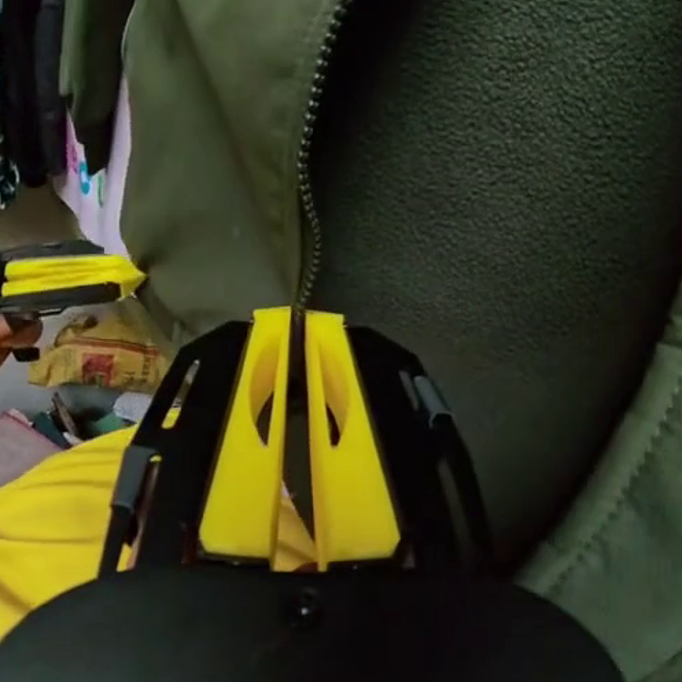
Prompt: In this image, which is closer: the spot at pixel x=427, y=286 or the spot at pixel x=87, y=287?
Response: Should be the spot at pixel x=427, y=286.

Prompt: From where this photo was taken, how far away is the spot at pixel x=389, y=410, in inches?
Response: 3 inches from the camera.

Prompt: Looking at this photo, what's the depth of the spot at pixel x=376, y=91, in inches?
Response: Its depth is about 4 inches.

Prompt: Depth of the spot at pixel x=383, y=480 from the viewer, in inches?
Response: Roughly 3 inches.

Prompt: At what distance from the camera does the spot at pixel x=524, y=246 appear, in inches?
Response: That's 4 inches.

Prompt: what is distance of the spot at pixel x=202, y=413 to the camera
Give it in inches.
Response: It's 3 inches away.

Prompt: From the spot at pixel x=389, y=410, how far is the spot at pixel x=376, y=91, in inches?
Response: I'd say 3 inches.

